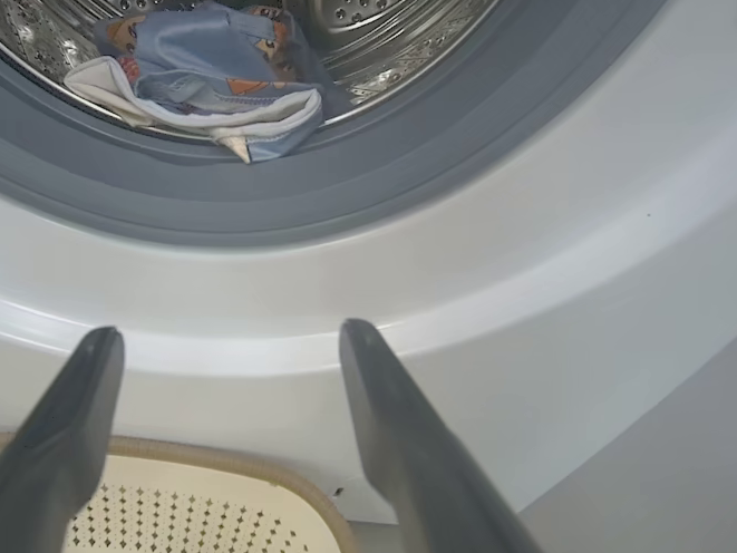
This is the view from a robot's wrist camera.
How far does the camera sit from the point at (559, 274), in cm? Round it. That's 26 centimetres.
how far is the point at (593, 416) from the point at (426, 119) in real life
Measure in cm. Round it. Somewhere around 19 centimetres.
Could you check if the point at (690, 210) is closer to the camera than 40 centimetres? yes
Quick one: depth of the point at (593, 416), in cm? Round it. Approximately 33 centimetres.
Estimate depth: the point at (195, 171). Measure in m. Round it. That's 0.25 metres.
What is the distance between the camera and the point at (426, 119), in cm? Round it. I'd say 24 centimetres.
